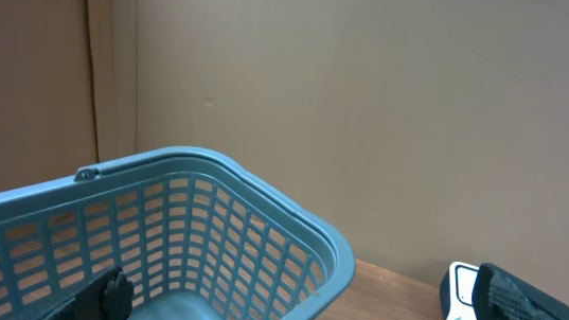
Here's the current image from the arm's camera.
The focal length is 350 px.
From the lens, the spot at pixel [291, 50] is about 653 mm away.
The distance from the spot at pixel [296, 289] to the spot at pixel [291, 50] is 438 mm.
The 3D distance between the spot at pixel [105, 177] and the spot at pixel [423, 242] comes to 612 mm.
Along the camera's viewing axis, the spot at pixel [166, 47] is 737 mm out.
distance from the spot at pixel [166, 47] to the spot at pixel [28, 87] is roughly 259 mm
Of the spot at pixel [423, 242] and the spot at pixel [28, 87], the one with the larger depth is the spot at pixel [423, 242].
